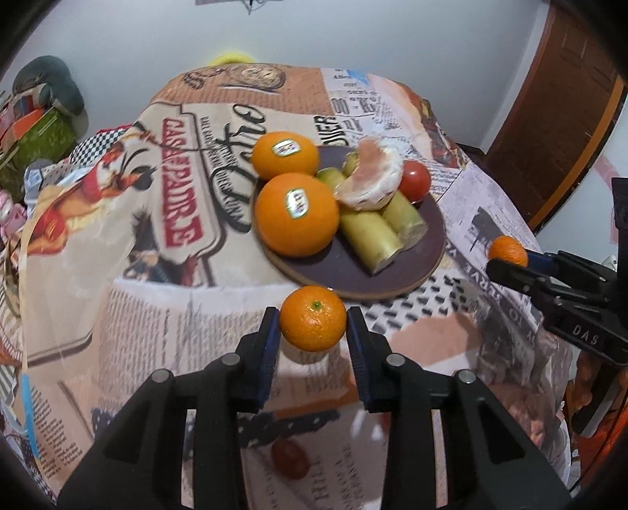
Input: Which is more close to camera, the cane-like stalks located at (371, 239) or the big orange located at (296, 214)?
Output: the big orange
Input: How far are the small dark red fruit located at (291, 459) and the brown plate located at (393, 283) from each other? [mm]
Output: 150 mm
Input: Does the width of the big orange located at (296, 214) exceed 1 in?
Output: yep
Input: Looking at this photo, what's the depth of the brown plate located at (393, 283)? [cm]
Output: 18.9 cm
